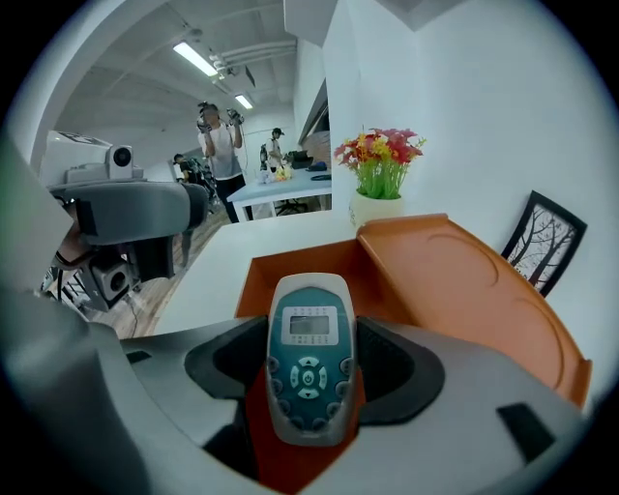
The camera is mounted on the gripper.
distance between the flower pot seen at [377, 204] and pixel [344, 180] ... 43 cm
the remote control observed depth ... 7 cm
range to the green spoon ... Not found
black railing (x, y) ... Black railing not found
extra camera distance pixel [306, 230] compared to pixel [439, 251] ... 21 cm
